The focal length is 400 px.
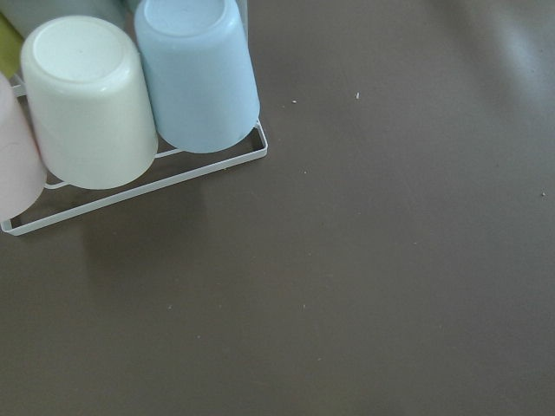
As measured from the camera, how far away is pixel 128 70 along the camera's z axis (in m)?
0.212

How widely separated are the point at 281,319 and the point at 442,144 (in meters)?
0.223

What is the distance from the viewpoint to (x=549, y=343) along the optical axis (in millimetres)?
341

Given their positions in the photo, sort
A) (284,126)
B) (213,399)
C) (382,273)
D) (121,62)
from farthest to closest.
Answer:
(284,126) → (382,273) → (213,399) → (121,62)

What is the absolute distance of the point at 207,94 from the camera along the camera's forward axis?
0.235 meters

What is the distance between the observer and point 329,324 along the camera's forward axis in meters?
0.333

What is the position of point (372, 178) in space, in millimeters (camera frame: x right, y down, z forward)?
(87, -29, 370)

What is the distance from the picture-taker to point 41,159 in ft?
0.845

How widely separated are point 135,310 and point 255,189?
0.142 meters

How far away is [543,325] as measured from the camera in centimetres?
34.5

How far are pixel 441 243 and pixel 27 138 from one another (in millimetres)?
324

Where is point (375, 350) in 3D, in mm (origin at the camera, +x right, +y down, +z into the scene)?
(80, 115, 329)

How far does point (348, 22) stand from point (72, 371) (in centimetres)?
40.5

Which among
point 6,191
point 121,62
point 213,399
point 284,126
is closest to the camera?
point 121,62

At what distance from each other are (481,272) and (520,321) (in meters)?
0.051

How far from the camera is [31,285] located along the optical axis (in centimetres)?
32.4

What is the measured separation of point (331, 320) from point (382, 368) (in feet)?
0.182

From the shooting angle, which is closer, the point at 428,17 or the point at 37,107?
the point at 37,107

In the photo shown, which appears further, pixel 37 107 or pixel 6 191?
pixel 6 191

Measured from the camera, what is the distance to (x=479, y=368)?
1.087 feet

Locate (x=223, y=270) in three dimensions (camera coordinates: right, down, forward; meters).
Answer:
(-0.046, 0.051, 0.338)

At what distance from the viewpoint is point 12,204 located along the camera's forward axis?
9.83 inches

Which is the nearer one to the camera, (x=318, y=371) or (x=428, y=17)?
(x=318, y=371)
